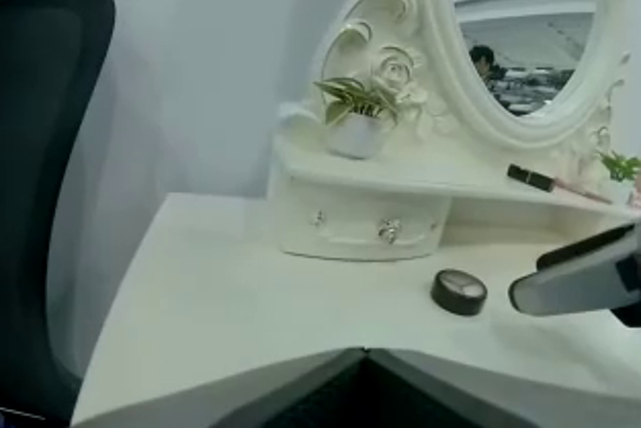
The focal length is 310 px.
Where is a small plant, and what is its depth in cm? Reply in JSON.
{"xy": [349, 95], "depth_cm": 28.5}
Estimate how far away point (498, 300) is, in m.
0.280
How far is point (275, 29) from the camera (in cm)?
37.2
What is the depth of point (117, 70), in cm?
32.8
